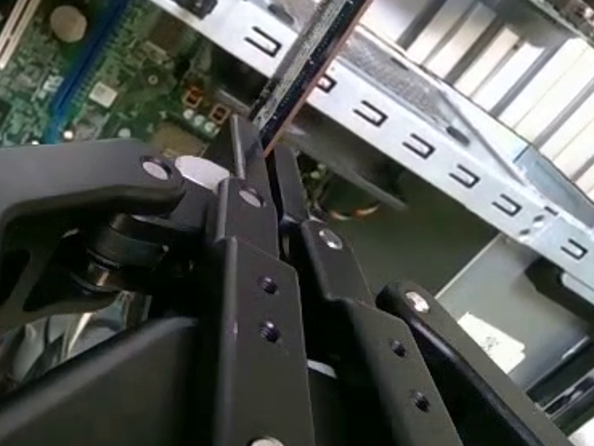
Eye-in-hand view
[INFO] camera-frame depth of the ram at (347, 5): 135 mm
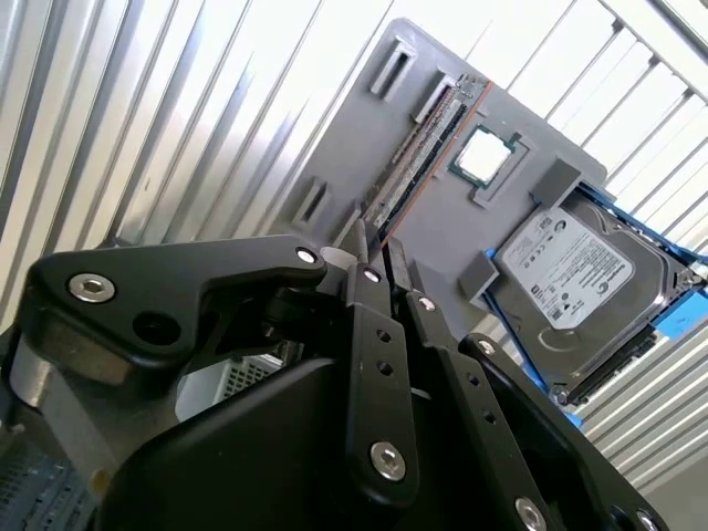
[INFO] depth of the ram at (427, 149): 141 mm
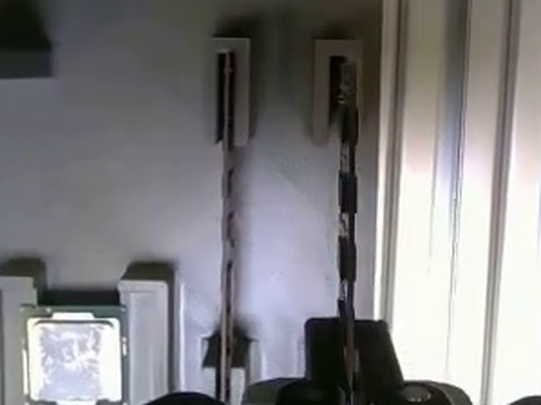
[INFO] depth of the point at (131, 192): 258 mm
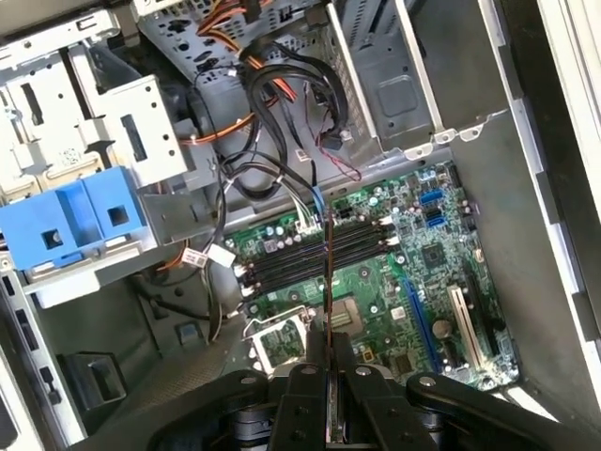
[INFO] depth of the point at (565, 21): 198 mm
